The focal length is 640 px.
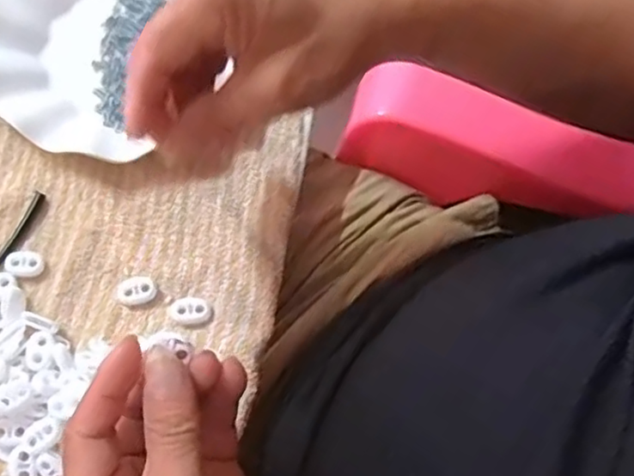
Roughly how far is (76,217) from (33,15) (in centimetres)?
15.4

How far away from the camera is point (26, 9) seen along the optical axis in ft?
1.381

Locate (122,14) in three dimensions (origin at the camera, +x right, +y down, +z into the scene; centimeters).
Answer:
(-13.4, -15.0, 43.5)

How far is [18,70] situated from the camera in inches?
15.74

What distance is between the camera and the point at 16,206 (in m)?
0.373

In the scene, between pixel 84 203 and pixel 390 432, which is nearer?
pixel 390 432

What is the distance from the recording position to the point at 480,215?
1.515 feet

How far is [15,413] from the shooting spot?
307mm

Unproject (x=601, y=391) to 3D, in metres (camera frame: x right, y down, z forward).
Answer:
(0.104, 0.059, 0.261)

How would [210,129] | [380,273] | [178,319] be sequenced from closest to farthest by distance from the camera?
1. [210,129]
2. [178,319]
3. [380,273]

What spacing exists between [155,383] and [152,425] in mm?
16

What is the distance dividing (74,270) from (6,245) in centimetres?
4.6

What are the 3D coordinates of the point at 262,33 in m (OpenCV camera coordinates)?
(-0.026, -0.085, 0.281)

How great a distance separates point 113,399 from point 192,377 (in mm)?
32

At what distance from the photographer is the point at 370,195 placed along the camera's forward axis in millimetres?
453

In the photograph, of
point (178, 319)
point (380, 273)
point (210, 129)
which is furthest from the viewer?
point (380, 273)

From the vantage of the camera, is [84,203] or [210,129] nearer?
[210,129]

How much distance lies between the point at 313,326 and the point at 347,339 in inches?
1.26

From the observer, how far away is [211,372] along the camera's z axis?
9.99 inches

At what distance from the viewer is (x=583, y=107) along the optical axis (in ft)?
1.321

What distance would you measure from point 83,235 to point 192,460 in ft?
0.609

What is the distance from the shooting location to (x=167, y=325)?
1.151ft
